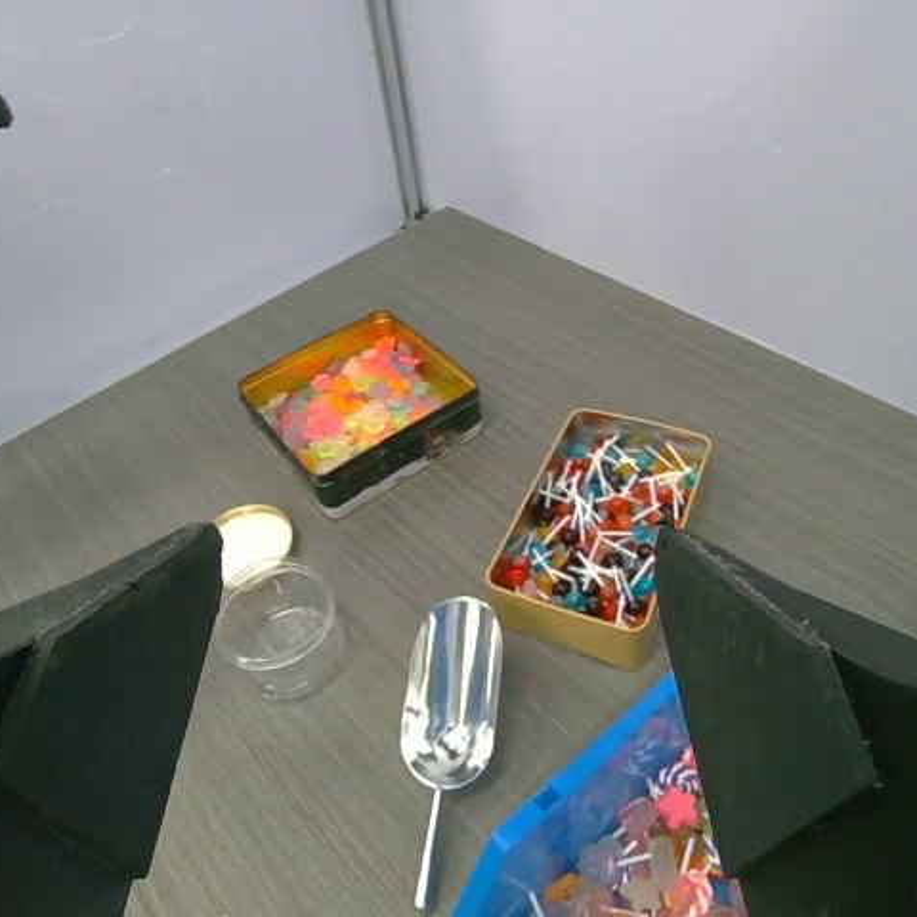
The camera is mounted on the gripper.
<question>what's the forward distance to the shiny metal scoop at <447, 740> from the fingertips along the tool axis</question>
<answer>The along-axis distance from the fingertips to the shiny metal scoop at <447, 740> works out to 0.078m.</answer>
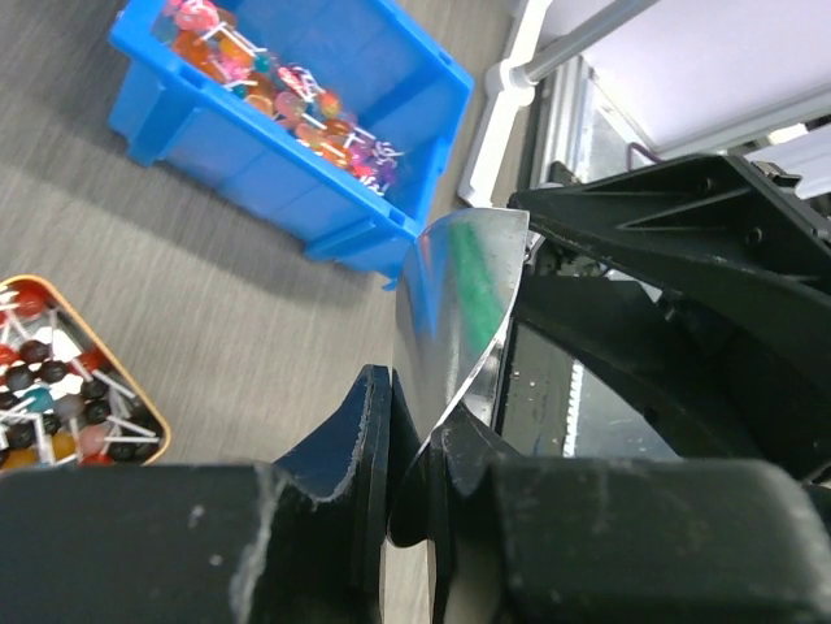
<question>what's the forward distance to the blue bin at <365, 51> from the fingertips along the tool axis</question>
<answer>The along-axis distance from the fingertips to the blue bin at <365, 51> works out to 0.313m.</answer>
